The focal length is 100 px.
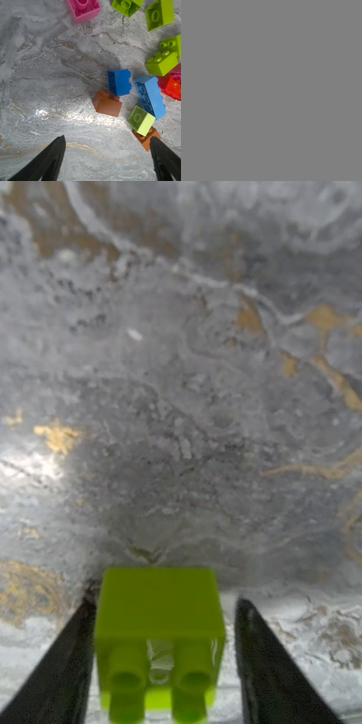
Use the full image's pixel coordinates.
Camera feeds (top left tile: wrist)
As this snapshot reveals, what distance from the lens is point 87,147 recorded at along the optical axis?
17.6cm

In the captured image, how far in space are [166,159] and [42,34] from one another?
0.568ft

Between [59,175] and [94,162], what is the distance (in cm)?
5.6

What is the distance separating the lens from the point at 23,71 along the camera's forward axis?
142mm

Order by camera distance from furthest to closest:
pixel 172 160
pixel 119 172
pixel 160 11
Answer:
pixel 119 172
pixel 160 11
pixel 172 160

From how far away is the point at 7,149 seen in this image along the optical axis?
0.527 ft

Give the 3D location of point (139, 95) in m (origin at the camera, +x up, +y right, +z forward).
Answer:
(-0.007, 0.086, 0.166)

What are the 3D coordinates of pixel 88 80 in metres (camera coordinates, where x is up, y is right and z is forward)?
(0.015, -0.002, 0.153)

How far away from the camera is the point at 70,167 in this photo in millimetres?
179

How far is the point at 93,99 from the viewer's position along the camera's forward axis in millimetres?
160

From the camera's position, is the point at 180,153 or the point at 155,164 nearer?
the point at 155,164

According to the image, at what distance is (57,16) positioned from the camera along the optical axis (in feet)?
0.433

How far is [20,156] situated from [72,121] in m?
0.081

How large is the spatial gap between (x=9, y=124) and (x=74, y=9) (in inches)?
6.27

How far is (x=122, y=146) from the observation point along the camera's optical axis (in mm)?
185

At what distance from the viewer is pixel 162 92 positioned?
0.557 feet
